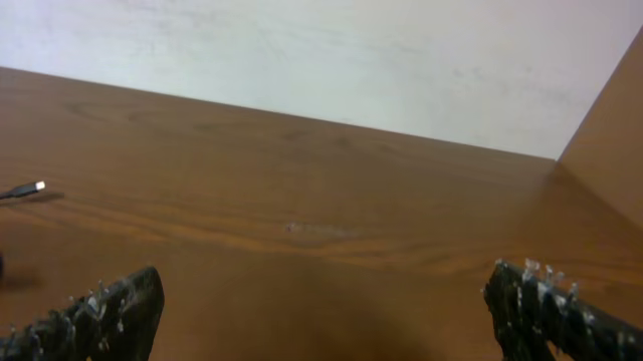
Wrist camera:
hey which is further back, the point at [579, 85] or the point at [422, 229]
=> point at [579, 85]
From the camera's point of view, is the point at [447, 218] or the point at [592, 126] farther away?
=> point at [592, 126]
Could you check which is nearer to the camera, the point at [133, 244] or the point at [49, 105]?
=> point at [133, 244]
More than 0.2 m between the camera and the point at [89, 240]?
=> yes
